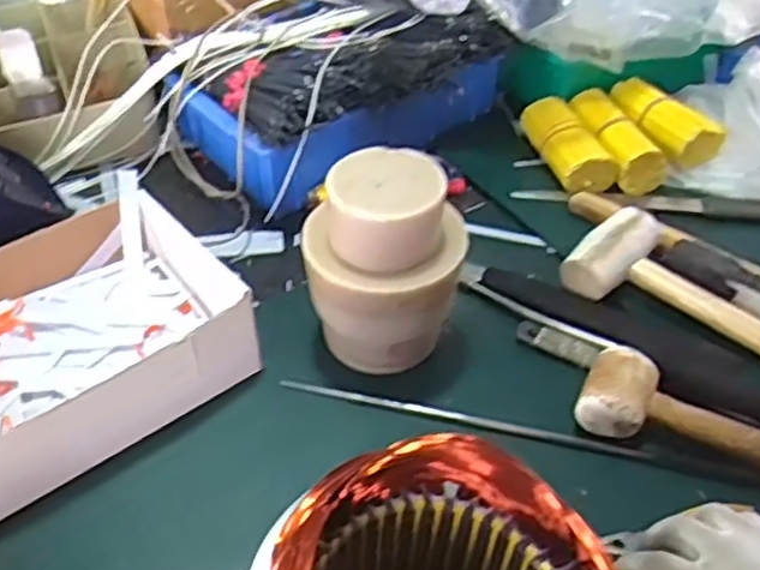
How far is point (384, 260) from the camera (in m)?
0.520
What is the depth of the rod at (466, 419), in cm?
56.6
